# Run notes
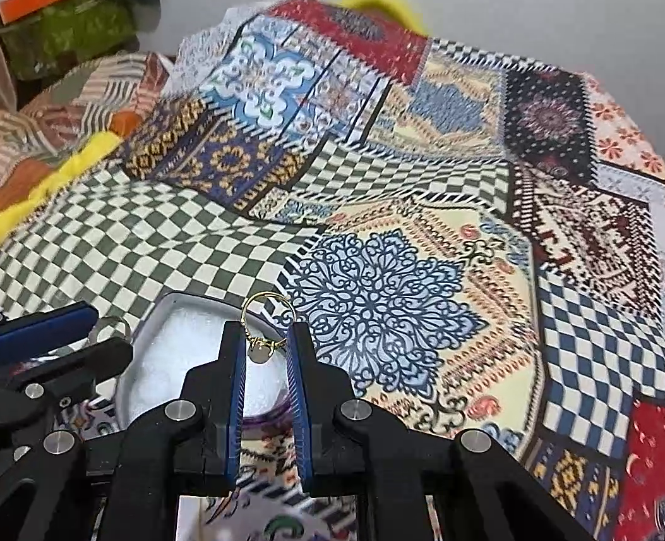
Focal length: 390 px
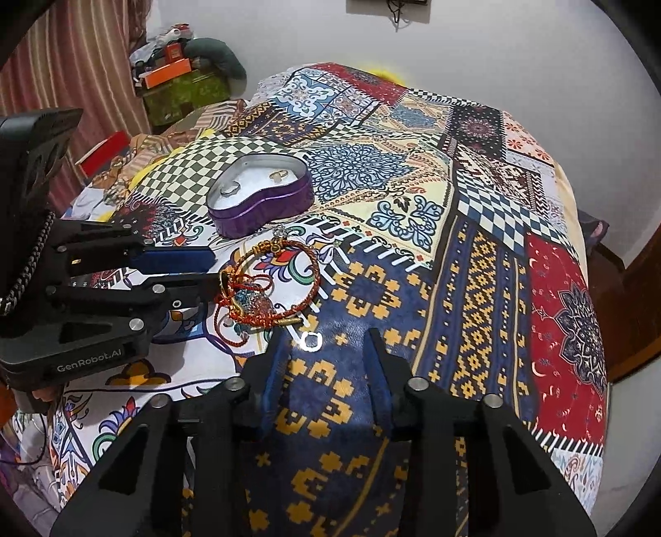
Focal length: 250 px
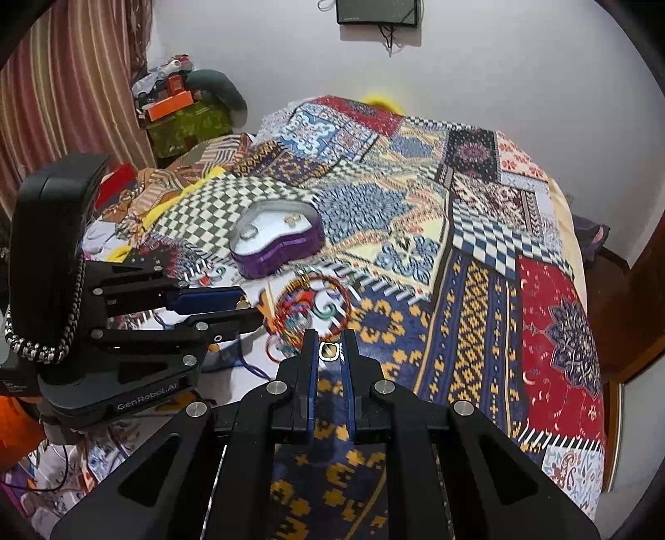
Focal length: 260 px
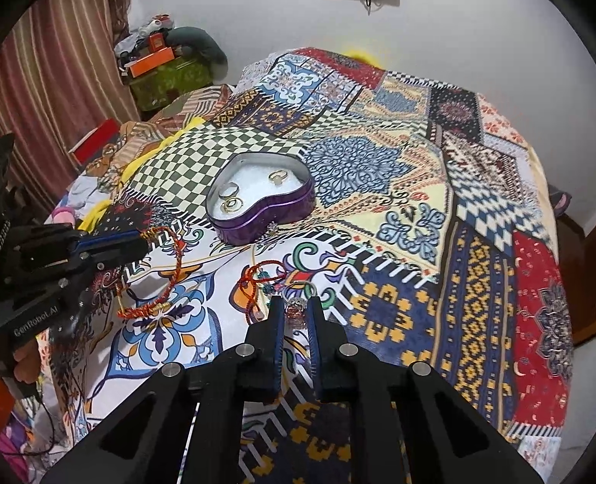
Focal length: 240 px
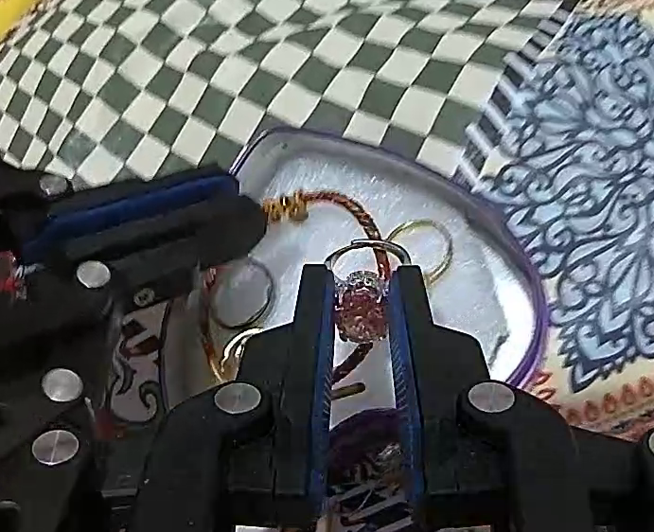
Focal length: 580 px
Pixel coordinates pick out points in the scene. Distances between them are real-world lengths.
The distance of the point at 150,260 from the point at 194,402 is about 5.0 centimetres.
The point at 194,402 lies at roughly 8.3 centimetres from the camera.
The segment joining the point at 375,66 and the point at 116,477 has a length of 17.0 centimetres.
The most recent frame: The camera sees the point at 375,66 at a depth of 20.2 centimetres.
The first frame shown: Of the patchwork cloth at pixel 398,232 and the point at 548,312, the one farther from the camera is the patchwork cloth at pixel 398,232.
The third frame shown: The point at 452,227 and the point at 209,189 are 36.5 centimetres apart.
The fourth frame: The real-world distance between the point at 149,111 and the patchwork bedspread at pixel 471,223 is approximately 189.0 centimetres.
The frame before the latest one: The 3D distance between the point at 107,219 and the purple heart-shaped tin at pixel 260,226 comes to 25.4 centimetres.
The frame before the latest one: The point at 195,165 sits 28.9 centimetres from the camera.
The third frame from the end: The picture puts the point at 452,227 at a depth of 24.1 centimetres.
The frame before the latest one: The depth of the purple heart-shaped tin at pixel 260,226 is 20.7 centimetres.
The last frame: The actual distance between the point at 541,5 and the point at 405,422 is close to 18.9 centimetres.
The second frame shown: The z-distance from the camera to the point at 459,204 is 19.7 centimetres.
